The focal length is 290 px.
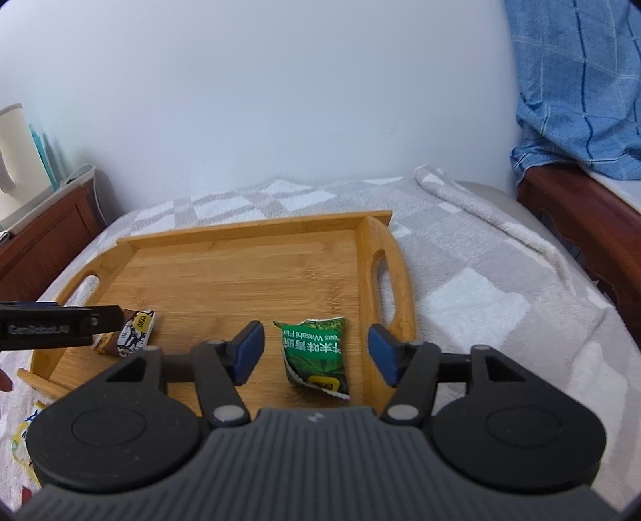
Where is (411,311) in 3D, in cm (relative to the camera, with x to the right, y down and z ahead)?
(6.0, 3.6, 18.1)

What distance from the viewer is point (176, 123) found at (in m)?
0.527

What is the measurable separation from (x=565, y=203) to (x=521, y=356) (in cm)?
30.3

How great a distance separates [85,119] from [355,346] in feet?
2.558

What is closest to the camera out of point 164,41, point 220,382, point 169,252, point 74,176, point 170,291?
point 220,382

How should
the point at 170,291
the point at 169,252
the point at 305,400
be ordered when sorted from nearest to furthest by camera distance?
the point at 305,400 < the point at 170,291 < the point at 169,252

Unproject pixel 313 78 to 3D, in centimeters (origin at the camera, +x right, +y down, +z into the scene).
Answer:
(-0.7, -31.3, 46.7)

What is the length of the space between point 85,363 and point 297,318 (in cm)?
21.1

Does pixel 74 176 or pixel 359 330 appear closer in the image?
pixel 359 330

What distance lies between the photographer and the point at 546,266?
249mm

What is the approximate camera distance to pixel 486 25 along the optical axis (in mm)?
353

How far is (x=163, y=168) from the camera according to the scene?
1.927ft

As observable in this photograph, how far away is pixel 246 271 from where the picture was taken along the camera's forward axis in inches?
11.49

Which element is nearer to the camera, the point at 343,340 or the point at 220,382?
the point at 220,382

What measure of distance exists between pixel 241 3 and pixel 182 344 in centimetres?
54.8

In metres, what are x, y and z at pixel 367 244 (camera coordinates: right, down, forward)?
(0.048, -0.010, 0.283)

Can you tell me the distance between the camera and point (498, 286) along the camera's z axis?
24.0 centimetres

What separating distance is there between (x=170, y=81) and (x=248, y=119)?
0.620ft

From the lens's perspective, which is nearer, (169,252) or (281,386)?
(281,386)

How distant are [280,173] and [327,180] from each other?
0.094 m

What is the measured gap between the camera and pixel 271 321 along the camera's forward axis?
0.233m

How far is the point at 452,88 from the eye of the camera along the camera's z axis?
44.3 centimetres

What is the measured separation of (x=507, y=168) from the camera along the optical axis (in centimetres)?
51.2
